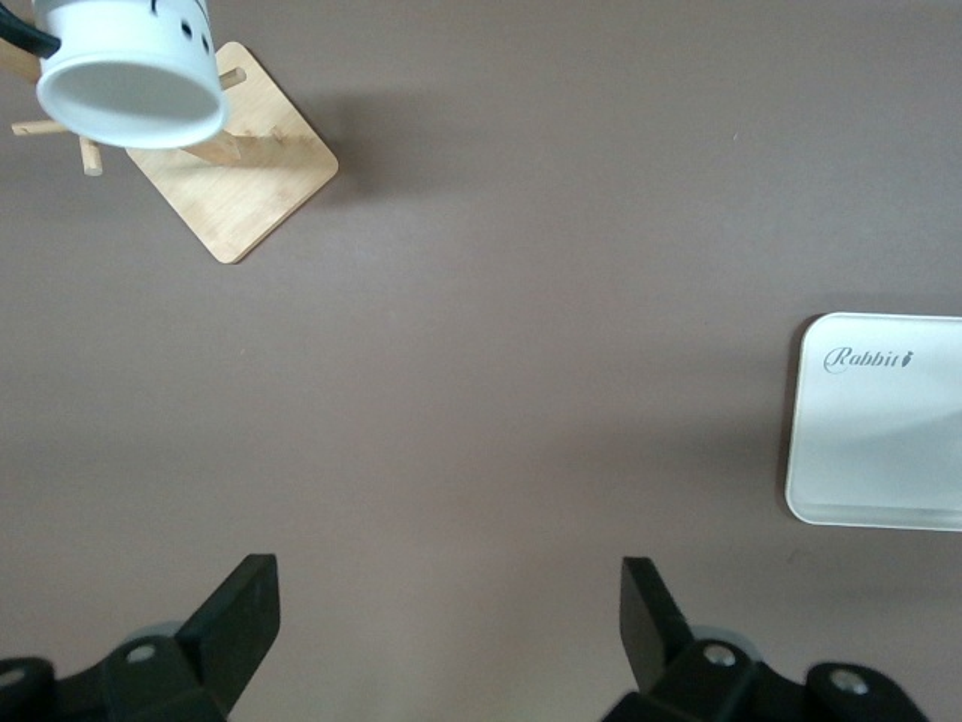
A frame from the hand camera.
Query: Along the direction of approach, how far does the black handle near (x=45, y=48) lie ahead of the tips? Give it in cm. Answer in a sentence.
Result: The axial distance from the jaws to the black handle near (x=45, y=48) is 13.5 centimeters.
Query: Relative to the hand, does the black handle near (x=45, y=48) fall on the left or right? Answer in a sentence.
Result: Relative to the gripper, the black handle near (x=45, y=48) is on the left.
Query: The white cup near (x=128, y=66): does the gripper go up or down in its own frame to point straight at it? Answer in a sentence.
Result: In the gripper frame, the vertical direction toward the white cup near (x=128, y=66) is up.
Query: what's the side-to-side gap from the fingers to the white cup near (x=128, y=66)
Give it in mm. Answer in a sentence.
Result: The sideways correction needed to align the end effector with the white cup near (x=128, y=66) is 174 millimeters to the left.
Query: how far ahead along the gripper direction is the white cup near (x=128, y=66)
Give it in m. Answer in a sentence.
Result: The along-axis distance from the fingertips to the white cup near (x=128, y=66) works out to 0.151 meters.
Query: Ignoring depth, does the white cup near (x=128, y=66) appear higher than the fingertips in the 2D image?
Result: Yes.
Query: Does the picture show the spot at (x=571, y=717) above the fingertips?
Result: No.
